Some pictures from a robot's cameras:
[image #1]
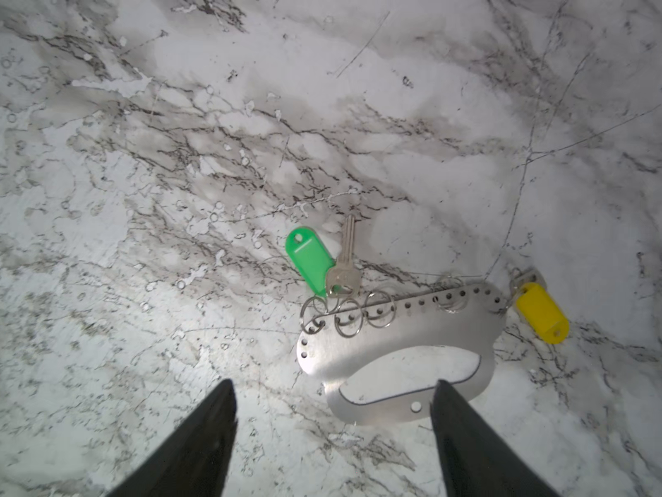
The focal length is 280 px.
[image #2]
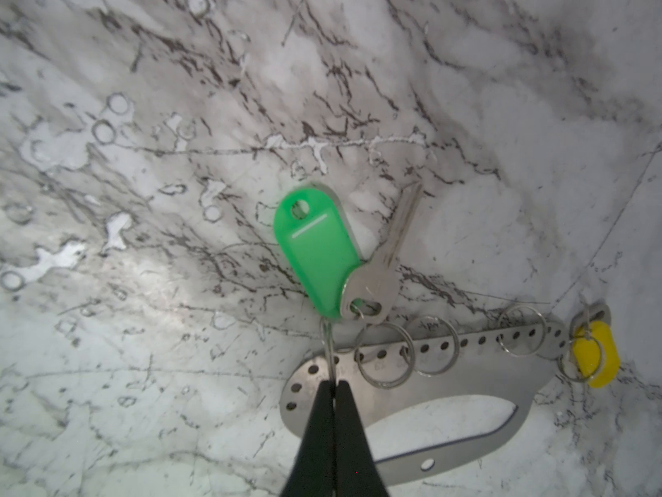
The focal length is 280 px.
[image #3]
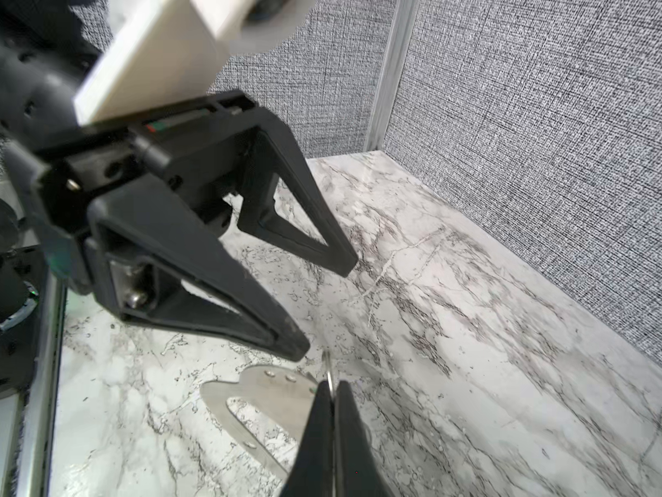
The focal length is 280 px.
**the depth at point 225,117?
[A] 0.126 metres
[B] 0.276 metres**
A

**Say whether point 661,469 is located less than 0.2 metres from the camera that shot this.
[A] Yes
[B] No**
B

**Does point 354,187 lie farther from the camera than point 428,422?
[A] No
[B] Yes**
B

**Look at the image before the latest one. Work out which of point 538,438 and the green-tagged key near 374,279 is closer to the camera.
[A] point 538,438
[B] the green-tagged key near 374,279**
B

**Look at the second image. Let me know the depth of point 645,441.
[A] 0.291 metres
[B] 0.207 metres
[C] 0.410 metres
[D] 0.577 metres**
B

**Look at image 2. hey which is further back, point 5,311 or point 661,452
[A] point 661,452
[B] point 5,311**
A

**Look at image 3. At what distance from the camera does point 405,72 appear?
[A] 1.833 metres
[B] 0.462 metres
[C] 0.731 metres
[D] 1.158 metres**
C

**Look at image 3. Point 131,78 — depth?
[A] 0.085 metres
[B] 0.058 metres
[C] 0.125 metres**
A

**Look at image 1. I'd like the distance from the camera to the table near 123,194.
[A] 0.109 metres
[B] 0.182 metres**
B

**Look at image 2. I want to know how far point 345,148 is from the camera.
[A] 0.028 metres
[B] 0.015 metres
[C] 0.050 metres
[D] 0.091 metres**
D

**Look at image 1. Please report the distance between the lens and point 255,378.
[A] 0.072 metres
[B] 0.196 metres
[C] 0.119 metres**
B

